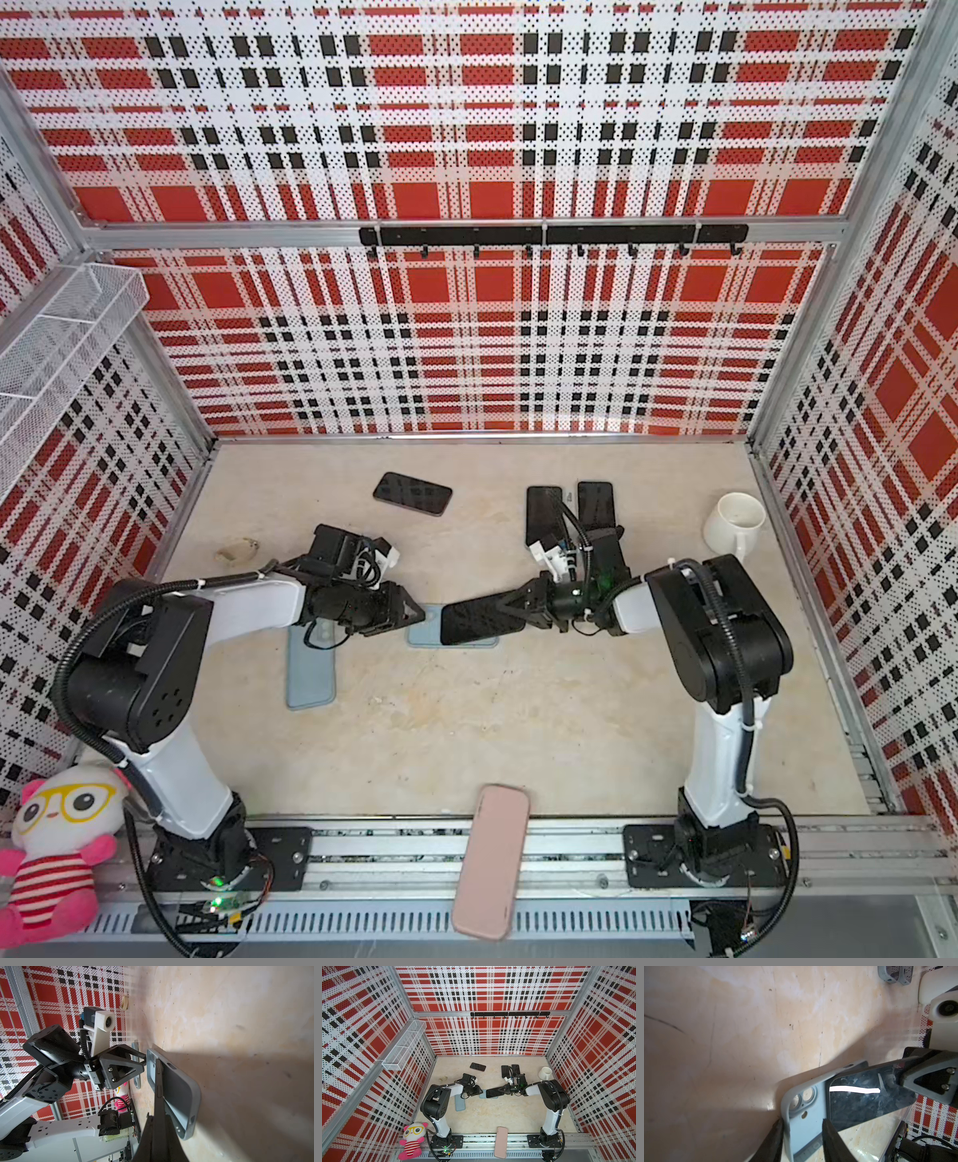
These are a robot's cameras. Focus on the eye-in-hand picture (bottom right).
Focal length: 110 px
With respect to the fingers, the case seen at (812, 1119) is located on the right.
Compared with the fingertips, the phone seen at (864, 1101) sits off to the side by 3.0 inches to the right.
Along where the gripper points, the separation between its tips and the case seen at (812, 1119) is 0.7 inches.
